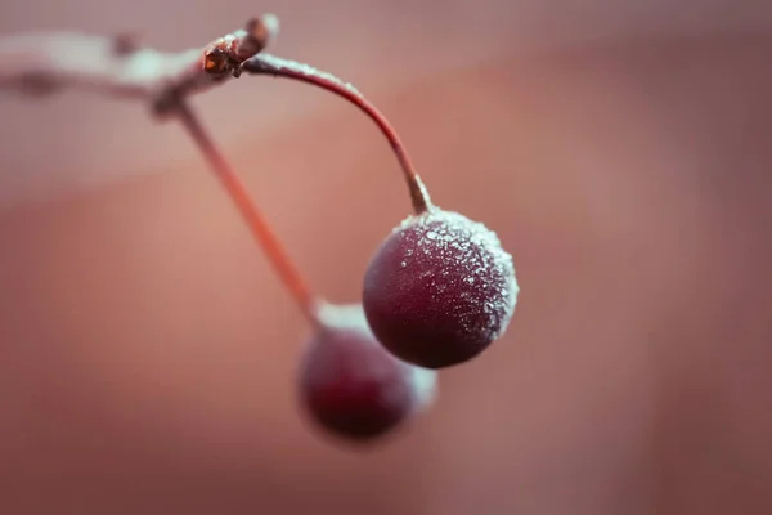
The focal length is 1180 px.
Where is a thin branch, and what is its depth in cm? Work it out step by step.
Pixel: (252, 215)
Endpoints: (180, 102), (319, 323)
Span in the image = sqrt((319 - 180)^2 + (323 - 102)^2) = 261 px
True span ≈ 2.2 cm
Distance = focal length * true span / span in the image = 1180 * 2.2 / 261 = 9.9 cm
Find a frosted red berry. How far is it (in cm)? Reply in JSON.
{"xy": [439, 290], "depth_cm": 7.0}
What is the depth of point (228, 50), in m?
0.068
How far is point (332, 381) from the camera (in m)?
0.099
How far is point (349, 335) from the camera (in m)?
0.101
